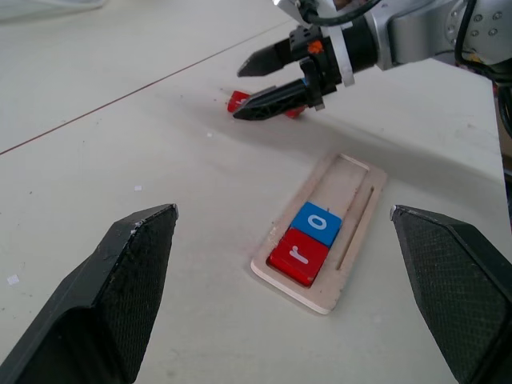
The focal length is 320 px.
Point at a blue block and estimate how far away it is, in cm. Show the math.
Location: (314, 220)
Endpoints: (298, 213), (337, 233)
Size in the image = sqrt((337 - 298)^2 + (233 - 213)^2) = 44 px
Real size: about 3.1 cm
Distance from the camera = focal length * real size / size in the image = 320 * 3.1 / 44 = 22.5 cm
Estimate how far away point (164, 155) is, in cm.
25.5
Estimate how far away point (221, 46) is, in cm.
43.2
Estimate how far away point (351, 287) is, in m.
0.206
